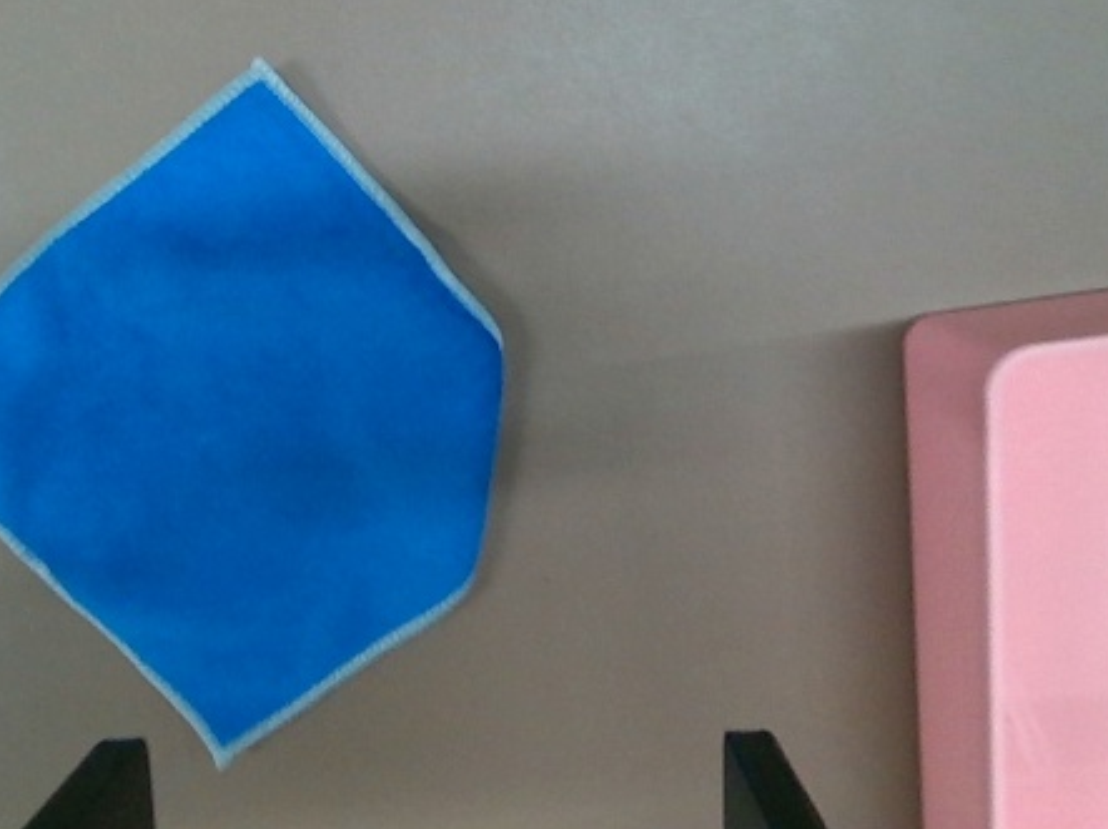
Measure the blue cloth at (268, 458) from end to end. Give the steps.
True span ≈ 23.5 cm
Edges: (61, 229), (420, 626)
Apparent span = √((420 − 61)² + (626 − 229)²) = 535 px
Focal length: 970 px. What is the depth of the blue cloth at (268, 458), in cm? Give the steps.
Distance from the camera = focal length × true span / apparent span = 970 × 23.5 / 535 = 42.6 cm
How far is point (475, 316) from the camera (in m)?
0.411
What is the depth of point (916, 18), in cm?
37.6
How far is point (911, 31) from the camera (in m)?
0.378
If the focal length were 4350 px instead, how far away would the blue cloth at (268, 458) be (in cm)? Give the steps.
Distance from the camera = focal length × true span / apparent span = 4350 × 23.5 / 535 = 191.1 cm
